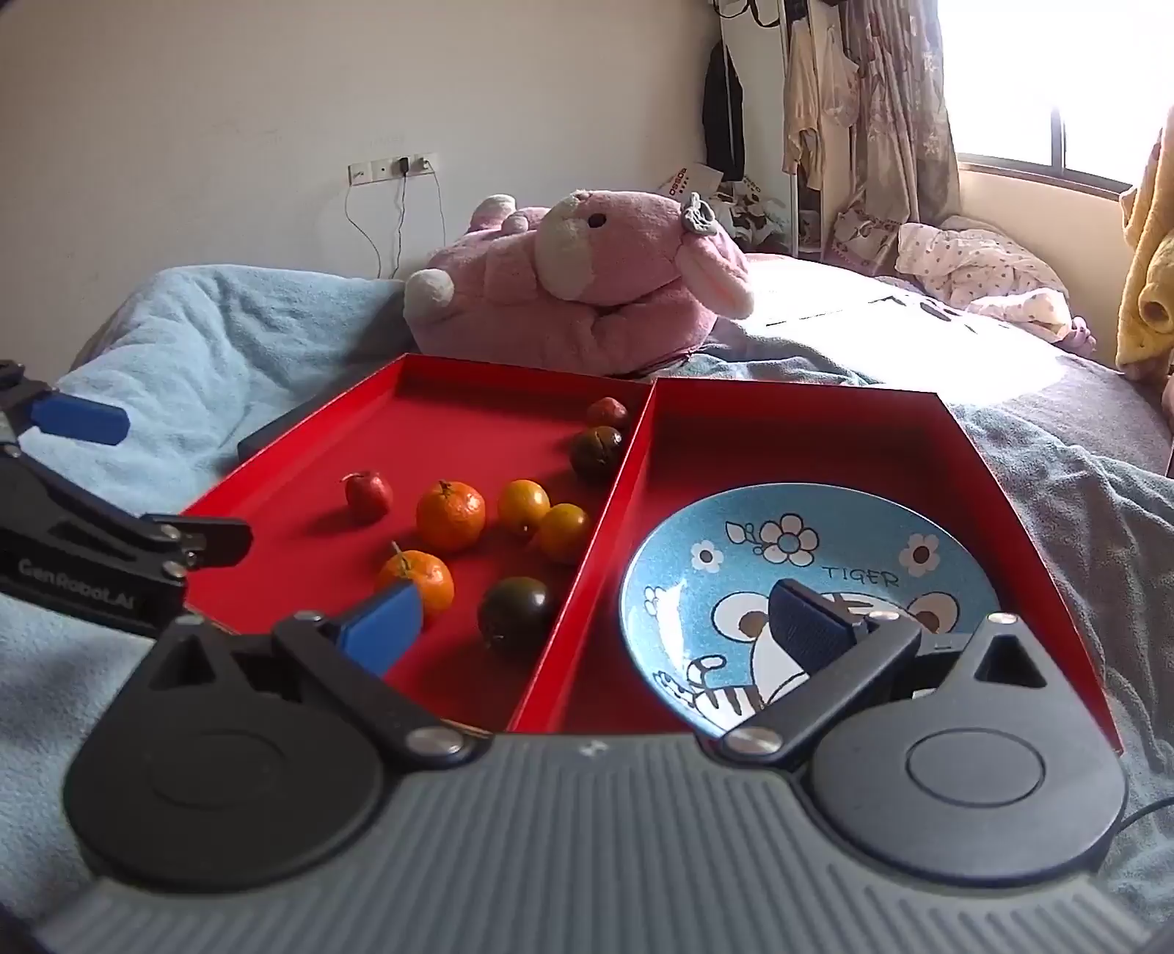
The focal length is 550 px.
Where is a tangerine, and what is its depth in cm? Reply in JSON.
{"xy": [450, 514], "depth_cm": 29.2}
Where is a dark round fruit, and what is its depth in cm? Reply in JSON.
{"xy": [515, 614], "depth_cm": 22.6}
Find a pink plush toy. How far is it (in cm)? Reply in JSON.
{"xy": [601, 282], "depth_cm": 55.1}
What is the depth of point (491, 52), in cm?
174.7
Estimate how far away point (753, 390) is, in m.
0.410
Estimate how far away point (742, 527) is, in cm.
32.8
